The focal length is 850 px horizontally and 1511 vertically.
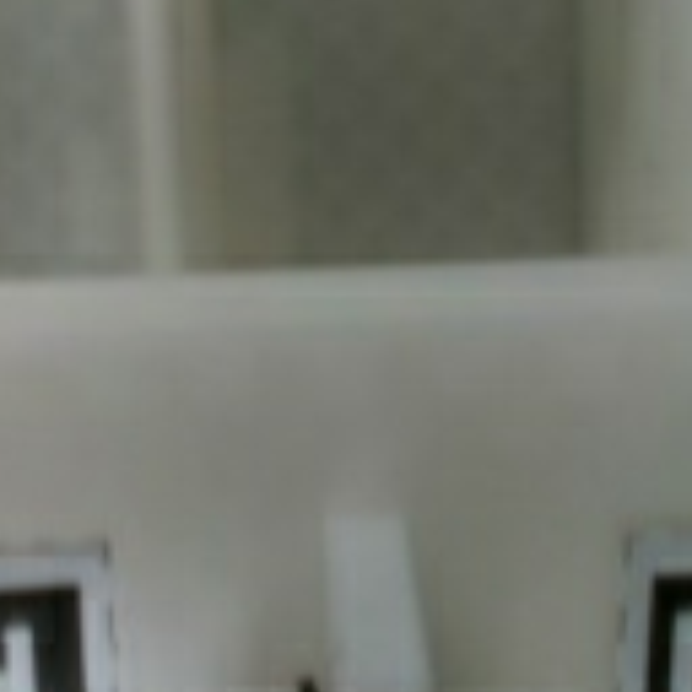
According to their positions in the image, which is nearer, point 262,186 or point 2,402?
point 2,402

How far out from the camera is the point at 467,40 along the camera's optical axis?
0.14 metres

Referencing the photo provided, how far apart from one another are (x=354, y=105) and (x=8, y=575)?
0.248 ft

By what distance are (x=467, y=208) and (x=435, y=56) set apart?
1.5cm

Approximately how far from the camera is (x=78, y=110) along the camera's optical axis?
137 millimetres

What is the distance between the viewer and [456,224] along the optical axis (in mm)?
139

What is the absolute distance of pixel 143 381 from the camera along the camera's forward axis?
0.08 meters

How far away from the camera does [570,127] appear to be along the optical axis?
13.7cm

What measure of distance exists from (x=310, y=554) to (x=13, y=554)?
27mm

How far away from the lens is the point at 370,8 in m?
0.14

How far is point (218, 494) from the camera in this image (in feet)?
0.25

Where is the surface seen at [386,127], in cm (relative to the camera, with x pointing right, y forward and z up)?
(0.7, 13.7, 2.0)

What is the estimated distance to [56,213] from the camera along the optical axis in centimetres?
13.9

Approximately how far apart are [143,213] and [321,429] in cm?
7.0

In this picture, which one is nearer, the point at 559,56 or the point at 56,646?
the point at 56,646

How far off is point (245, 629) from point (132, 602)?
11 millimetres

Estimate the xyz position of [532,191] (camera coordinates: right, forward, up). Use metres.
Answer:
(0.030, 0.138, 0.014)

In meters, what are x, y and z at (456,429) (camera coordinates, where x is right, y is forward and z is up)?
(0.010, 0.077, -0.004)

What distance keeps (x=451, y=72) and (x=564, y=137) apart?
1.9 cm

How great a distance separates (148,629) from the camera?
0.08 meters

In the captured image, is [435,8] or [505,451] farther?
[435,8]
